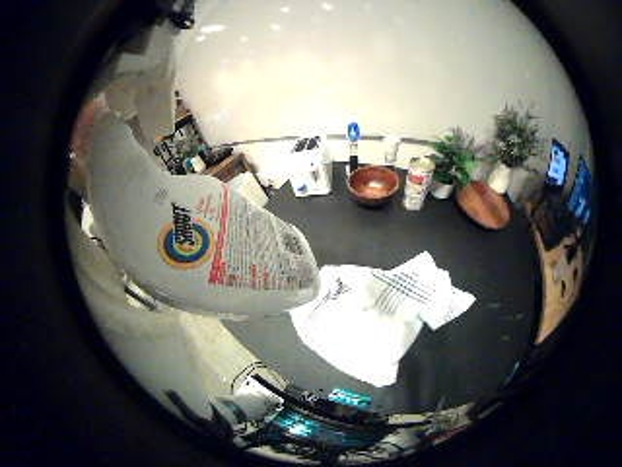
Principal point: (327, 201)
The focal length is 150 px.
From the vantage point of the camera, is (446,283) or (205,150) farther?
(205,150)

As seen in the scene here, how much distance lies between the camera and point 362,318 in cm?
25.9

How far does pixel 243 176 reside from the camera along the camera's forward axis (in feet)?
3.570

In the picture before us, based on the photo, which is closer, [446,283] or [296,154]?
[446,283]

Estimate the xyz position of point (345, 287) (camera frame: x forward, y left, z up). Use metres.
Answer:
(0.320, -0.035, -0.219)

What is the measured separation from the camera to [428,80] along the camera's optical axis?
422mm

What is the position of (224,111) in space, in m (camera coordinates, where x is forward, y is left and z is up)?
(0.965, 0.920, 0.736)

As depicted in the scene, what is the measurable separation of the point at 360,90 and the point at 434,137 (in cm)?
40.8

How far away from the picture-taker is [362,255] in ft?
1.322

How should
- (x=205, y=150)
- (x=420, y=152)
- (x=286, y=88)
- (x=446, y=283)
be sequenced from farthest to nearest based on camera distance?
(x=205, y=150), (x=286, y=88), (x=420, y=152), (x=446, y=283)

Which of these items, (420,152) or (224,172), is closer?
(420,152)

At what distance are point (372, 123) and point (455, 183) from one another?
0.467m

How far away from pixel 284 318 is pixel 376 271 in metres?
0.266

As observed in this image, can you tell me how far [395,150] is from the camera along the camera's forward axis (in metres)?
0.502

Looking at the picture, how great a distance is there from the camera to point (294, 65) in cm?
58.0

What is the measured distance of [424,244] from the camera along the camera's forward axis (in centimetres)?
38.5

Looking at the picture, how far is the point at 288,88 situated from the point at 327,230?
2.570 feet

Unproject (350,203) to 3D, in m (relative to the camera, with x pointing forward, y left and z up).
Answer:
(0.564, -0.078, -0.024)

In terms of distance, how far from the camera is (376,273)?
30.0 centimetres

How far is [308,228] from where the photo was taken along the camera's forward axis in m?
0.509

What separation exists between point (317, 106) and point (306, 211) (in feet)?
1.838

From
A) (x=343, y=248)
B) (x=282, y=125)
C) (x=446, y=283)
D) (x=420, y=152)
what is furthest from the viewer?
(x=282, y=125)

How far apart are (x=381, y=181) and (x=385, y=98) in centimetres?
38.8
